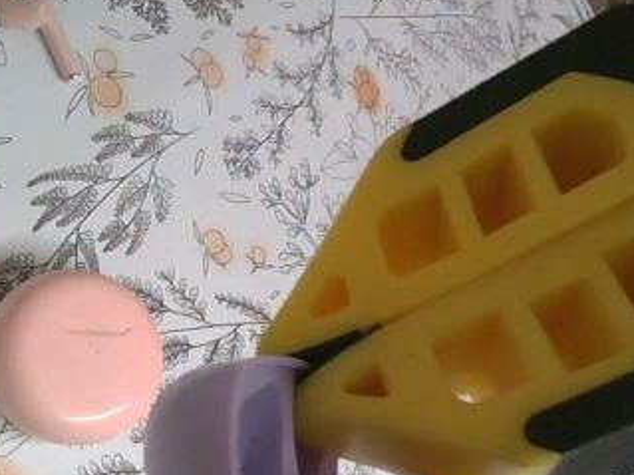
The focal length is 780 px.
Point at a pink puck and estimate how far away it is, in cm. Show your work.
Location: (72, 360)
Edge pixels: (72, 271), (72, 444)
Apparent size = 444 - 271 = 173 px
Actual size ≈ 4.7 cm
Distance = focal length × actual size / apparent size = 780 × 4.7 / 173 = 21.2 cm
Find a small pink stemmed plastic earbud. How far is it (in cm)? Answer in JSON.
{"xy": [32, 22], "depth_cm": 23.0}
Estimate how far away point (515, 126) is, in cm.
10.2
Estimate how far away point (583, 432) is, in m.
0.090
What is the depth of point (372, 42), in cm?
37.5
